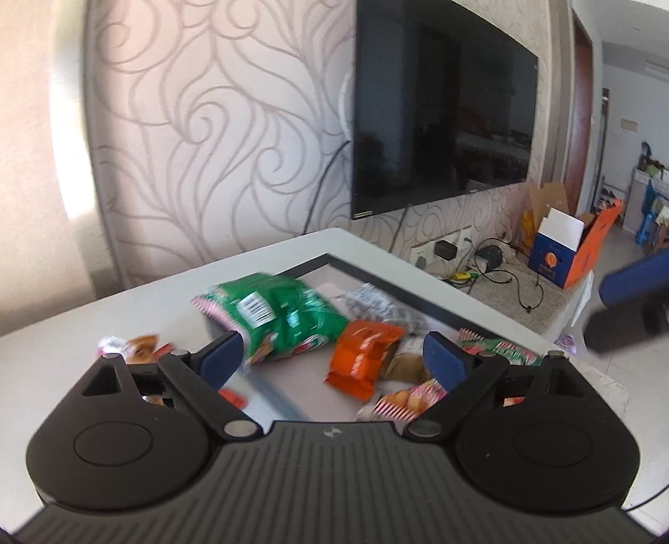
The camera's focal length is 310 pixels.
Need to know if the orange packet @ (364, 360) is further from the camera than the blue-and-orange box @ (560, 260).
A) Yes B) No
B

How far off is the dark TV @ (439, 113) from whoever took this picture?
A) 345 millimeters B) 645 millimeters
B

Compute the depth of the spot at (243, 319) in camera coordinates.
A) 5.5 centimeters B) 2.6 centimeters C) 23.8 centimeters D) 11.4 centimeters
C

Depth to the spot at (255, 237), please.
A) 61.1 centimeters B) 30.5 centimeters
A

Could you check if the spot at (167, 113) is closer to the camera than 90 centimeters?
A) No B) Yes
B

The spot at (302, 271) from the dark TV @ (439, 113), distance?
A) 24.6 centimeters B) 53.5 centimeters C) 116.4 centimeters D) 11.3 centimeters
B

